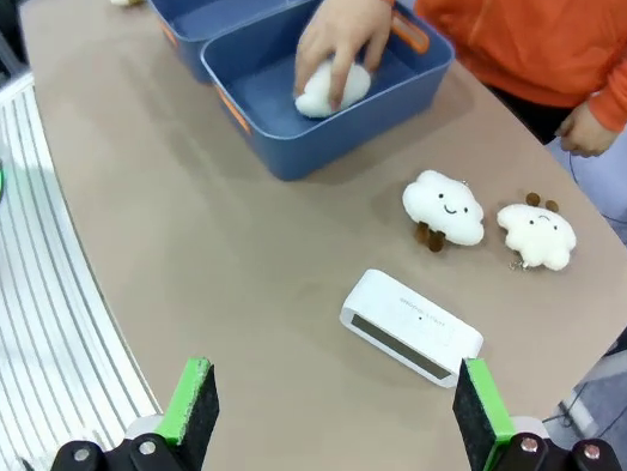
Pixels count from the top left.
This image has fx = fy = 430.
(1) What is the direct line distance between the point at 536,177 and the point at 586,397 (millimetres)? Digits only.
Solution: 1127
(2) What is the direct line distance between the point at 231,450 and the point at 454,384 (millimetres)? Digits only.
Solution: 239
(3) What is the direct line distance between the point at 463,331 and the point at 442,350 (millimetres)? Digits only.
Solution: 29
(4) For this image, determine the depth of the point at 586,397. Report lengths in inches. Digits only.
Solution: 47.9
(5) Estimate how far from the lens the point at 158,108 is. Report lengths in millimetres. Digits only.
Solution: 580
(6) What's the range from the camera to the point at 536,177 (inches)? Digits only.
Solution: 21.0
